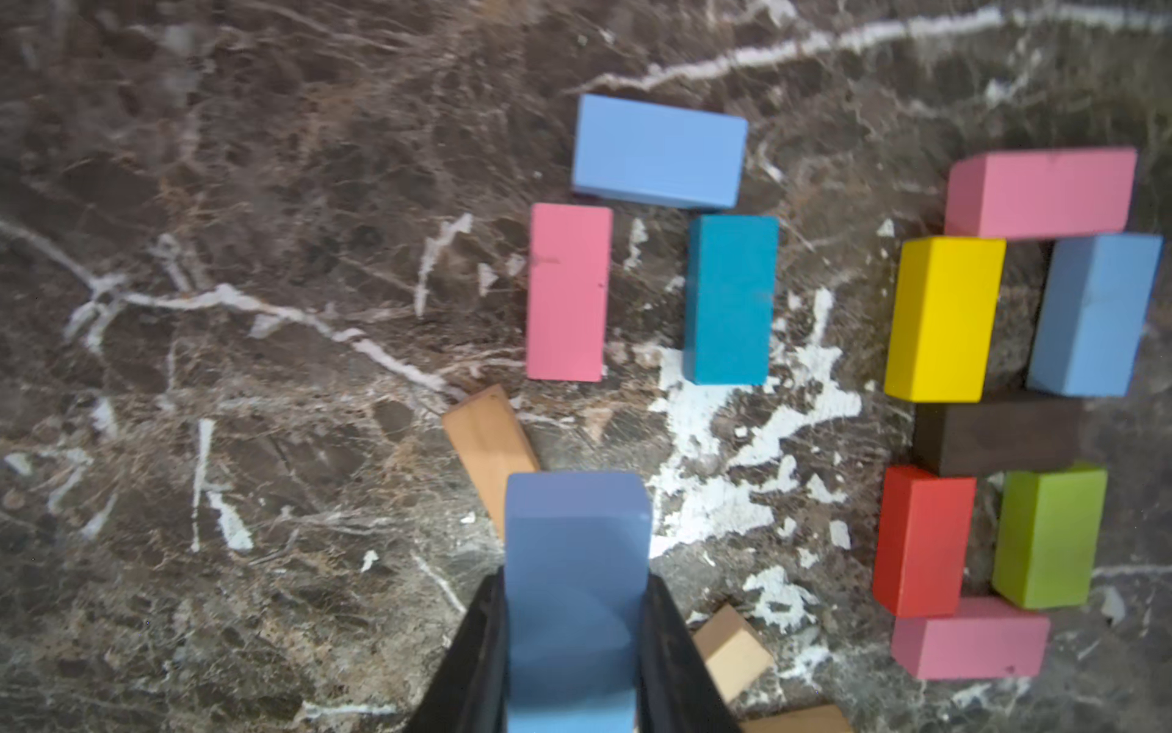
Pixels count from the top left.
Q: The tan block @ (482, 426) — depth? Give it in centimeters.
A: About 15.8 cm
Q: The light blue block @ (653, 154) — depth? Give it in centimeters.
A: About 14.6 cm
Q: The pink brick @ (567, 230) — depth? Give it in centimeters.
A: About 14.8 cm
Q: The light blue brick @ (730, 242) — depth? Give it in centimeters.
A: About 15.2 cm
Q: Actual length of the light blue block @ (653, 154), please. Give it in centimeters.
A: About 6.0 cm
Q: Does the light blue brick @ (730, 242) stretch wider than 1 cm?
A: Yes
